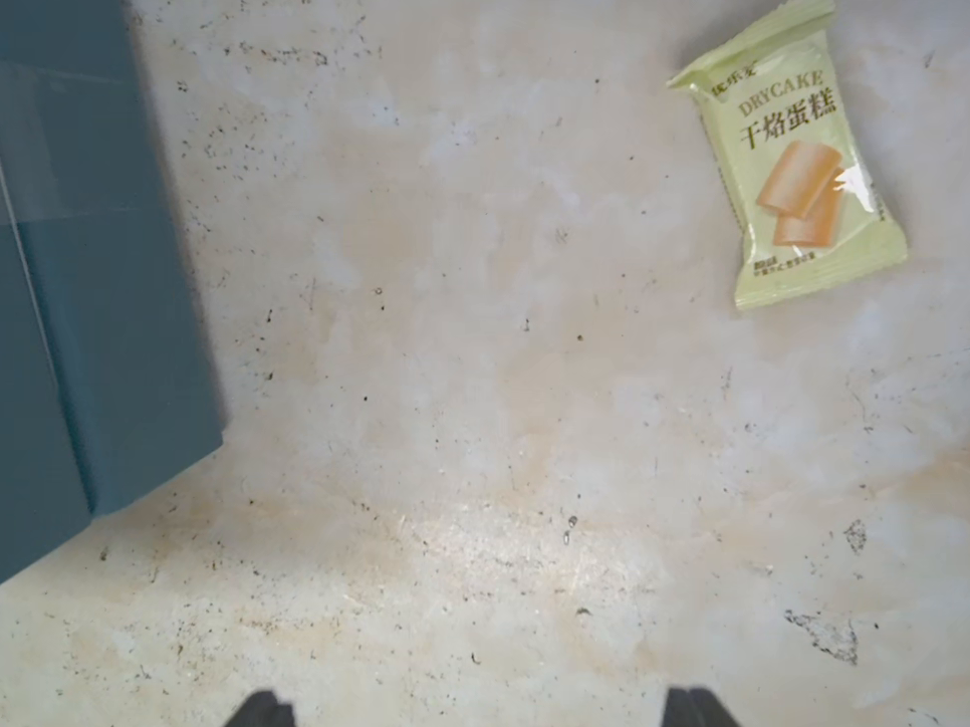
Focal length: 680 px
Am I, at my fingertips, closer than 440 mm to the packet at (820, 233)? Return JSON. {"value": true}
